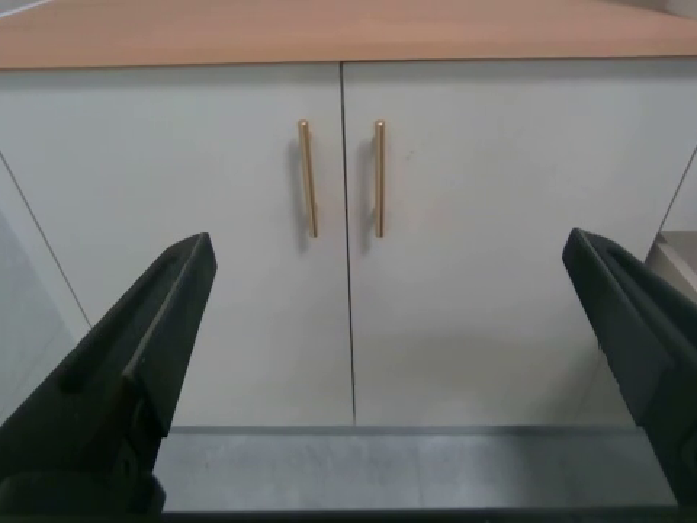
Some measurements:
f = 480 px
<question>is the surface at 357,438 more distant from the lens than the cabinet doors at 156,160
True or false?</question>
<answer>true</answer>
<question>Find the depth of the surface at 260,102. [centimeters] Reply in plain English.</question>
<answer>The surface at 260,102 lies at roughly 46.0cm from the camera.</answer>
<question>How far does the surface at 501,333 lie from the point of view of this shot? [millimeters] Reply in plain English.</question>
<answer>The depth of the surface at 501,333 is 668mm.</answer>
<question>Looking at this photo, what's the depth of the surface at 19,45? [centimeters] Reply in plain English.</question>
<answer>In camera coordinates, the surface at 19,45 has a depth of 44.8cm.</answer>
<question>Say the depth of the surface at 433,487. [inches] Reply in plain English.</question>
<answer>Relative to the camera, the surface at 433,487 sits at a depth of 33.5in.</answer>
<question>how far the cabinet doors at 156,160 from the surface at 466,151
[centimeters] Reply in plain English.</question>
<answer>As the crow flies, the cabinet doors at 156,160 to the surface at 466,151 is 32.2cm.</answer>
